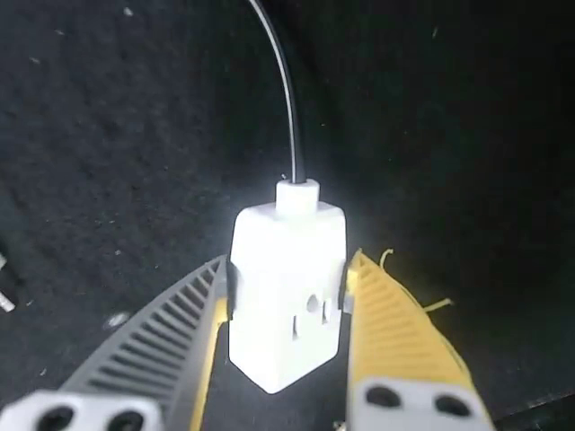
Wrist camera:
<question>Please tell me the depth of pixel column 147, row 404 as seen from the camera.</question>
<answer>It's about 7.1 centimetres away.</answer>
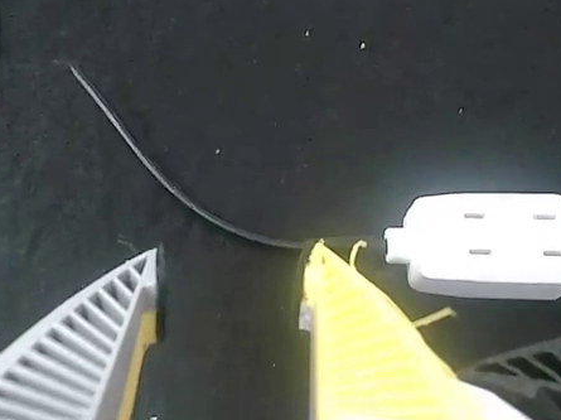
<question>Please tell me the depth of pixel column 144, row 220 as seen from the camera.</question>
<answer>It's about 19.8 centimetres away.</answer>
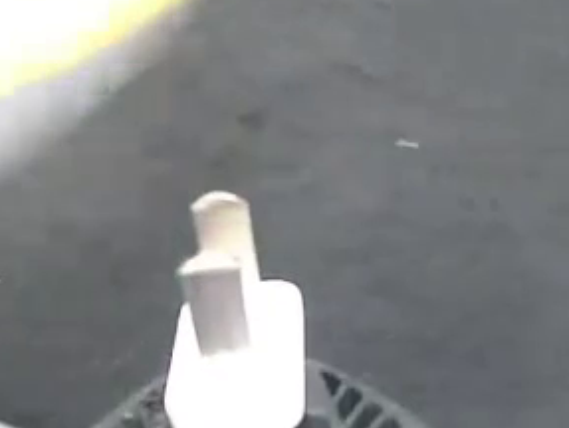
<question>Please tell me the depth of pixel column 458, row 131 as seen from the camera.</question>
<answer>It's about 19.5 centimetres away.</answer>
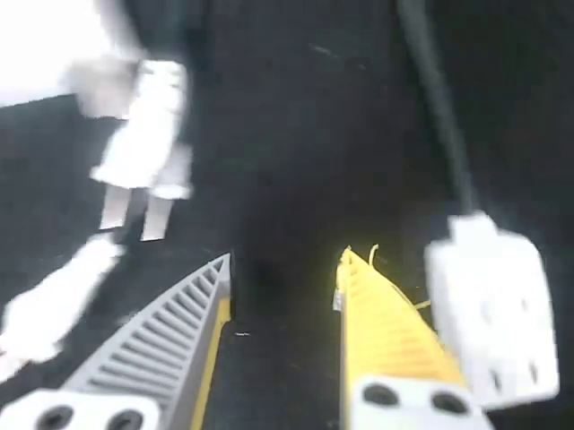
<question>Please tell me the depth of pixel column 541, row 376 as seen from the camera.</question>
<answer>It's about 12.1 centimetres away.</answer>
